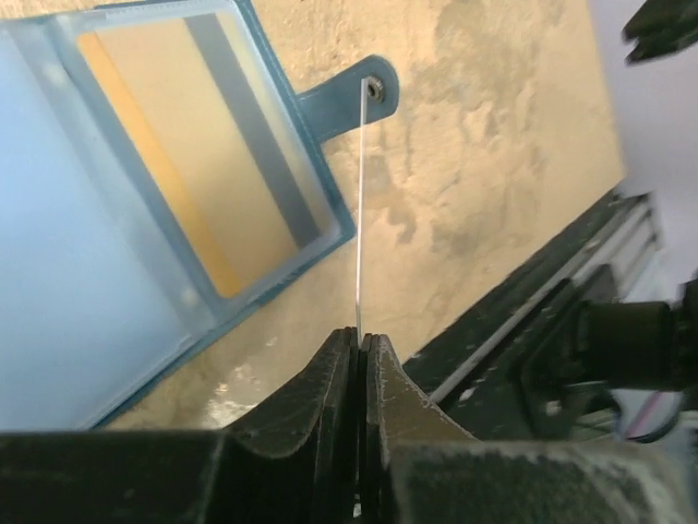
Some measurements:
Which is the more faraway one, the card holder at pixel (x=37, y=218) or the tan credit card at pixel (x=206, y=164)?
The tan credit card

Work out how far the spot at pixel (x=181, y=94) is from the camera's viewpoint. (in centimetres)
15.5 cm

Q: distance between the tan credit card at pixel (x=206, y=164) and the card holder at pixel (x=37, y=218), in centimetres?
5.1 cm

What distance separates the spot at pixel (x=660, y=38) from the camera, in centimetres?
8.3 cm

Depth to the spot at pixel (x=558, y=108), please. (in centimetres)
39.2 cm

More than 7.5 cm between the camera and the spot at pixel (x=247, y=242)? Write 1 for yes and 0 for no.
1

